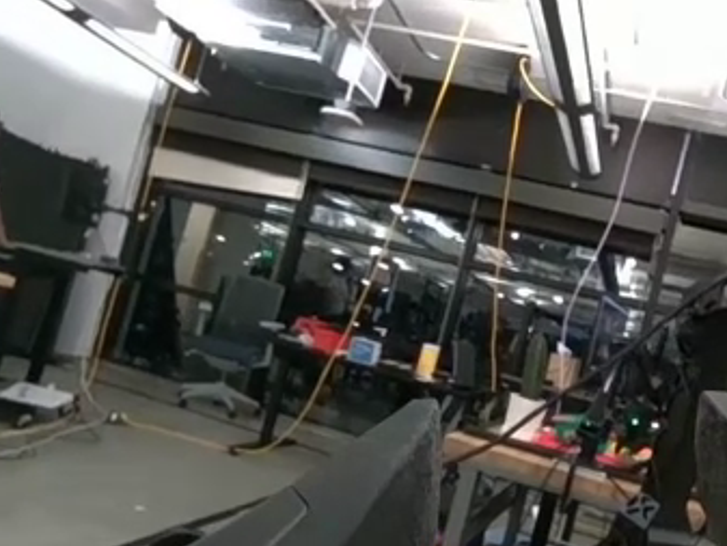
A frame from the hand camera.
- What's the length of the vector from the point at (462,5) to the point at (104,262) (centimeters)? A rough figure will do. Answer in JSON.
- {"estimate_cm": 278}
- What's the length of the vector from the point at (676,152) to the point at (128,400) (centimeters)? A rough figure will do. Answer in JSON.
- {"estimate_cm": 419}
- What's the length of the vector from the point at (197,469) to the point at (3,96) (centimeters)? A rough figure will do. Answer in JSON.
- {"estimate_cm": 256}
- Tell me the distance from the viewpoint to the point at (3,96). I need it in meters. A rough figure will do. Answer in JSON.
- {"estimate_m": 4.75}
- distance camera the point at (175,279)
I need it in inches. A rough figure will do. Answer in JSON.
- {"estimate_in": 218}
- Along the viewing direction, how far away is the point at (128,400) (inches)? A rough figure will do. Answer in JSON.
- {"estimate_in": 210}
